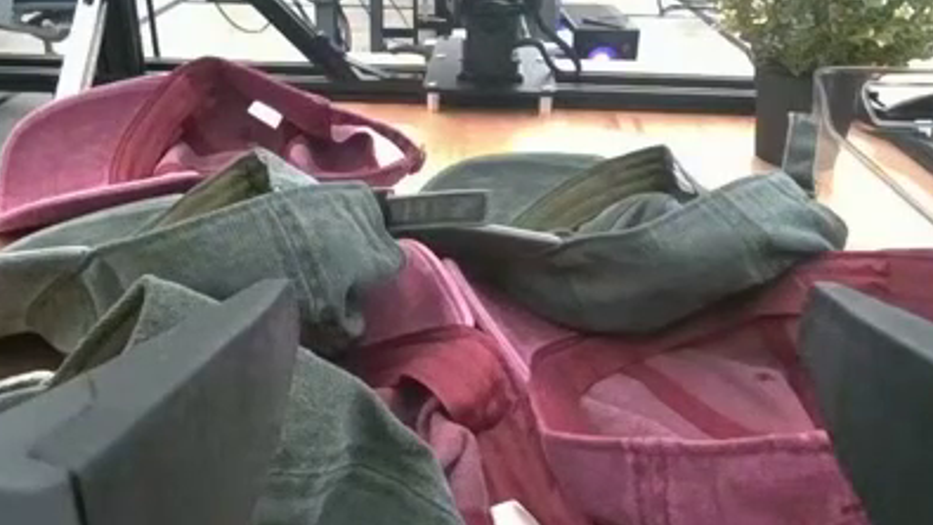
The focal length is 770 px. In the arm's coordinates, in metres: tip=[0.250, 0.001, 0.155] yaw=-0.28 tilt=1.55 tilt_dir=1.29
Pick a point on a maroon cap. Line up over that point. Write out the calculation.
Maroon cap: pixel (735, 471)
Going straight down, the gripper lands: below the picture
Gap right in the picture: about 0.078 m
Gap up in the picture: about 0.101 m
Picture right, in the arm's axes = (cos(yaw), sin(yaw)) = (cos(-0.28), sin(-0.28)) = (0.961, -0.276)
Picture up, in the arm's axes = (-sin(yaw), cos(yaw)) = (0.276, 0.961)
Move = gap right * picture right + gap up * picture up = 0.078 * (0.961, -0.276) + 0.101 * (0.276, 0.961) = (0.103, 0.076) m
Target = tip + move = (0.250, 0.001) + (0.103, 0.076) = (0.353, 0.077) m
Length of the move = sqrt(0.103^2 + 0.076^2) = 0.128 m
Already lined up (within 0.02 m)? 0.128 >= 0.02, so no
